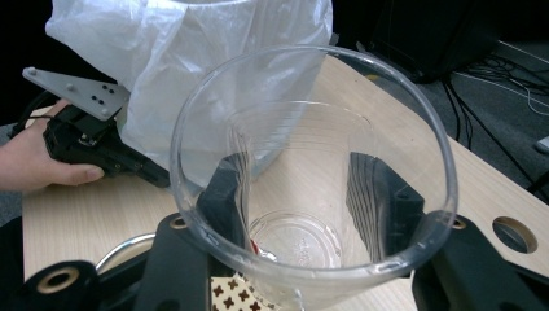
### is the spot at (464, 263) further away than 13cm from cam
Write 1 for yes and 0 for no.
0

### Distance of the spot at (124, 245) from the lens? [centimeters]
31.6

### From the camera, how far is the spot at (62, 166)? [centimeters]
29.5

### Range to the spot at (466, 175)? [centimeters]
41.4

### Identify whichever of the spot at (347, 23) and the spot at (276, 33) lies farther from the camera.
spot at (347, 23)

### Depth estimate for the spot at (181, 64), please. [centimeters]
21.4

